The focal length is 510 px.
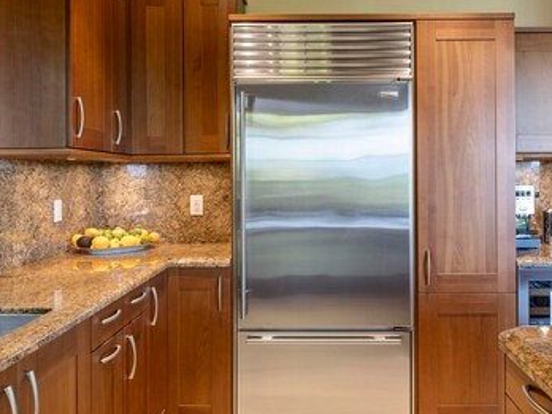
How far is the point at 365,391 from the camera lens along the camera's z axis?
102 inches

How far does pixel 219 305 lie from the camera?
102 inches

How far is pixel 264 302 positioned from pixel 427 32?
156 centimetres

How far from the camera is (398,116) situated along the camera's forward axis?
8.10 feet

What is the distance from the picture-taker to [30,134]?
217 centimetres

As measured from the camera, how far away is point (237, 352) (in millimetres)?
2617

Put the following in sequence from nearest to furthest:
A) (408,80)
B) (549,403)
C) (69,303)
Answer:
(549,403) < (69,303) < (408,80)

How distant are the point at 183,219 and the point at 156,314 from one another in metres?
0.82

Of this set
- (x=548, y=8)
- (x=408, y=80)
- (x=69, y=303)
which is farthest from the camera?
(x=548, y=8)

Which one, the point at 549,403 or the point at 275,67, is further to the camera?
the point at 275,67

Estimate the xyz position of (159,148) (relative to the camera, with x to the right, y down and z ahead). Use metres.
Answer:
(-0.62, -0.32, 2.80)

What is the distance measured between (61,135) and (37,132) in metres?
0.10

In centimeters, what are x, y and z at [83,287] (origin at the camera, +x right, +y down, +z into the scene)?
(-70, 29, 196)

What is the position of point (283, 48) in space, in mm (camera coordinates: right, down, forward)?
(40, -795, 2529)

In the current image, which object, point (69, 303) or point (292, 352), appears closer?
point (69, 303)

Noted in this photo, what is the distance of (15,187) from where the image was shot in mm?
2387

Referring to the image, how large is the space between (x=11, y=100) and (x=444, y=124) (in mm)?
1938

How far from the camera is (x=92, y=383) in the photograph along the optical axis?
1.80 meters

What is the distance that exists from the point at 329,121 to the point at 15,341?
163 cm

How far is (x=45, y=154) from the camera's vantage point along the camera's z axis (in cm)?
221

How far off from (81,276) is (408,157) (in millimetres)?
1554

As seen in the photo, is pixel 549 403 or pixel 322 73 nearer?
pixel 549 403

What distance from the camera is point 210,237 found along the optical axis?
317 centimetres
